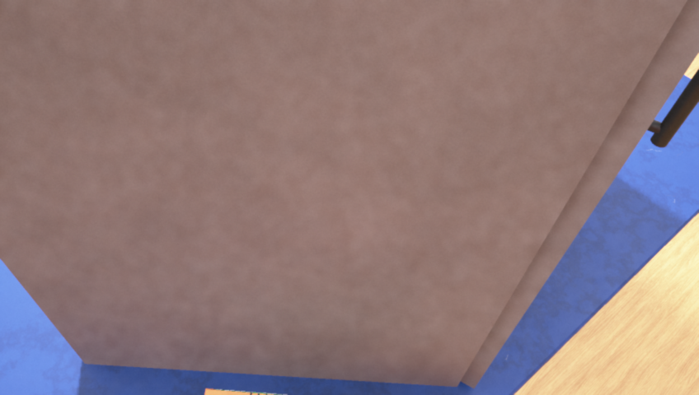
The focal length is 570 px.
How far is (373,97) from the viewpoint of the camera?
22.4 centimetres

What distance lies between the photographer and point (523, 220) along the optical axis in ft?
0.933

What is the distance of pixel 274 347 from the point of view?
16.60 inches

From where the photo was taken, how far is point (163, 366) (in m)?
0.461

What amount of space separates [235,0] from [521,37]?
0.327ft

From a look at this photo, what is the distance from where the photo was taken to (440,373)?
448 mm

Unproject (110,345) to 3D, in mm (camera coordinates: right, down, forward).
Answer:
(-182, 112, 431)

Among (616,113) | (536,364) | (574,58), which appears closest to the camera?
(574,58)

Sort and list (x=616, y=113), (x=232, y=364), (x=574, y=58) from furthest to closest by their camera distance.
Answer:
1. (x=232, y=364)
2. (x=616, y=113)
3. (x=574, y=58)

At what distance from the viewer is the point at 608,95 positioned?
0.218m

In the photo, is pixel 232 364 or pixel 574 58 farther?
pixel 232 364

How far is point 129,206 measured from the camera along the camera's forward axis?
11.35 inches

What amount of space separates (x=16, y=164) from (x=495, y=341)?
0.313m

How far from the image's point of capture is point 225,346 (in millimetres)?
423

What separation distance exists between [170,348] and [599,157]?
33.3 centimetres

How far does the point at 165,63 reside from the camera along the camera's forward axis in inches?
8.47

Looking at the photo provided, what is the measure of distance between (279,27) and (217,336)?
0.900 feet

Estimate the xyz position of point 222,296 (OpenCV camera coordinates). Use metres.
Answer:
(-0.081, 0.063, 0.361)

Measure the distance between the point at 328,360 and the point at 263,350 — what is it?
2.00 inches

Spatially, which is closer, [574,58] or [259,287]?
[574,58]

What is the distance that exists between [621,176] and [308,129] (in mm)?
499

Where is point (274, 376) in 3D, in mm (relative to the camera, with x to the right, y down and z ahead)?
(-62, 147, 466)
